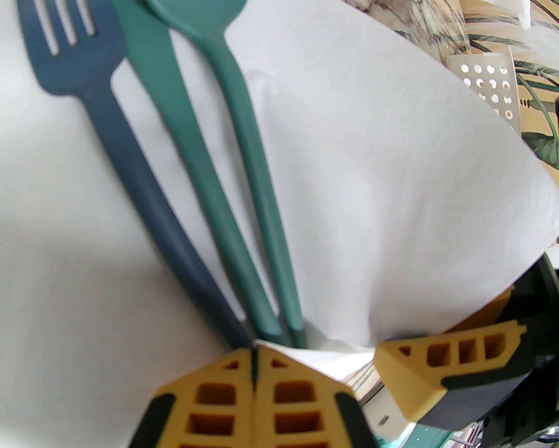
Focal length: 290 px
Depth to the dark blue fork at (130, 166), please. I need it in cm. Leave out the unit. 6.1
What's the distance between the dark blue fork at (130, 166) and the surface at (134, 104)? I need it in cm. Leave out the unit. 1.5
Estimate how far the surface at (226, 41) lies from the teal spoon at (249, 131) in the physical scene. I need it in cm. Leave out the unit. 2.7
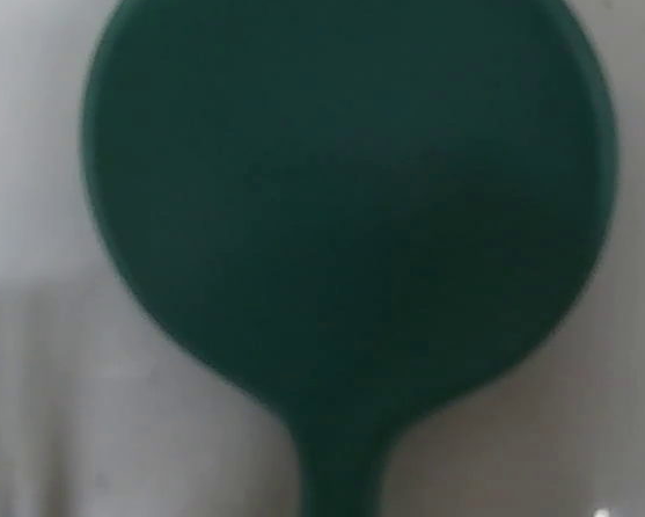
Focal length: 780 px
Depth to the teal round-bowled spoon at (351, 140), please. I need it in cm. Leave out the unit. 5.9
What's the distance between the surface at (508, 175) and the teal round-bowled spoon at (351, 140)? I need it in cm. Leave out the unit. 1.2
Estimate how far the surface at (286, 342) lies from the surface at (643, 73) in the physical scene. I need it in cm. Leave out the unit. 4.0
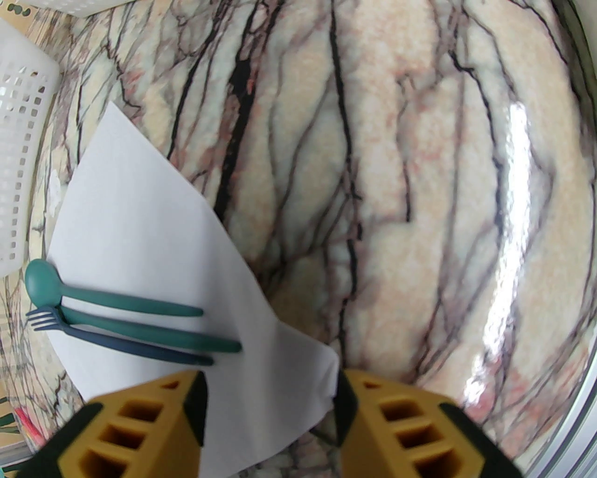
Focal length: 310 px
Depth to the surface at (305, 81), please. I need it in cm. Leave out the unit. 10.8
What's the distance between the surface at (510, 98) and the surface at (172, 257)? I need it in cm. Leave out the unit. 15.3
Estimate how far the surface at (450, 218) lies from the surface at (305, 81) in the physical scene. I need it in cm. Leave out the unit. 7.2
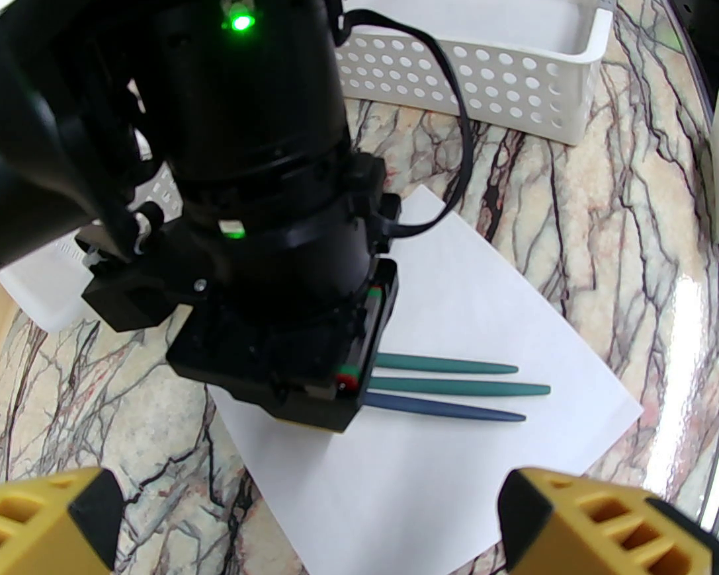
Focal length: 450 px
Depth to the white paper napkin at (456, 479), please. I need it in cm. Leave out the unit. 20.8
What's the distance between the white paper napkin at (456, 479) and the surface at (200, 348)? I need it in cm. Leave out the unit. 14.7
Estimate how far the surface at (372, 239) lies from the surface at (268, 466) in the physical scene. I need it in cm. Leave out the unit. 16.3
